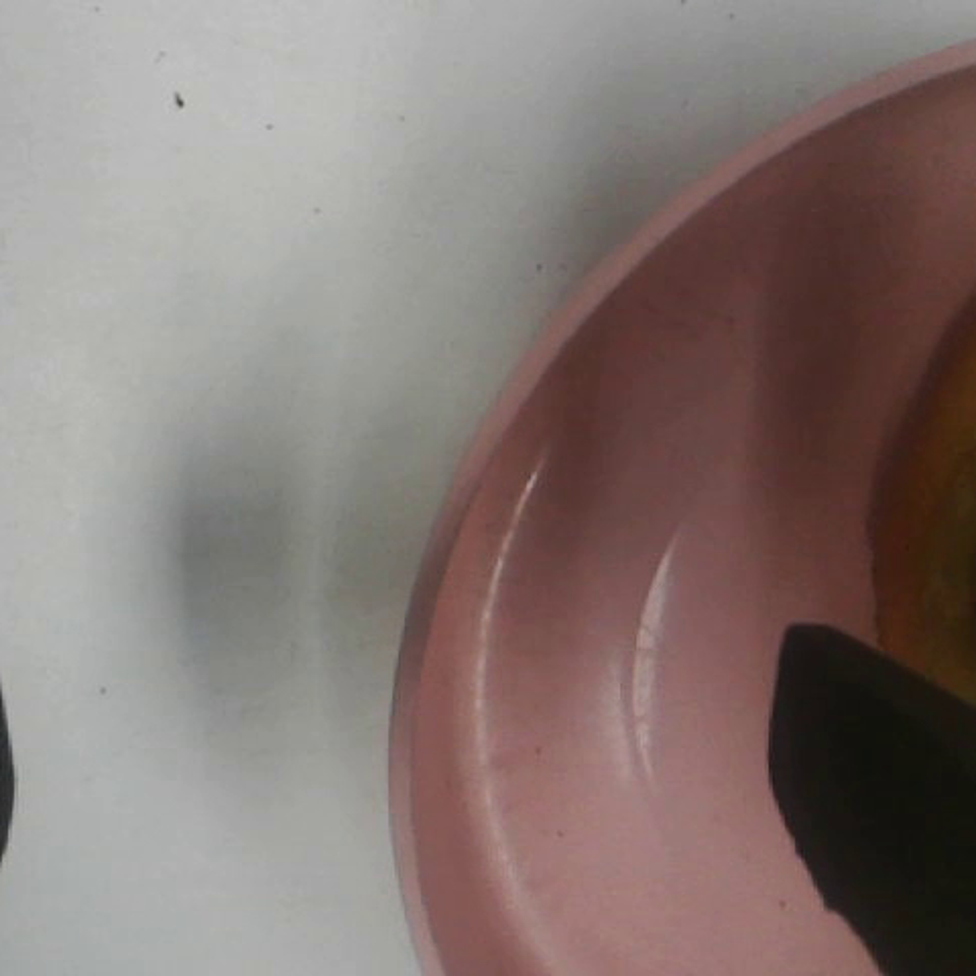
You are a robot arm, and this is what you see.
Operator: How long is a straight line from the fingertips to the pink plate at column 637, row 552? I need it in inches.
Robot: 2.8 inches
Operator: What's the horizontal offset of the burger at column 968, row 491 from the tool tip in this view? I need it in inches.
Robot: 4.0 inches right
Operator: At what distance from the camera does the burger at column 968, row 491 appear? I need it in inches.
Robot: 6.9 inches
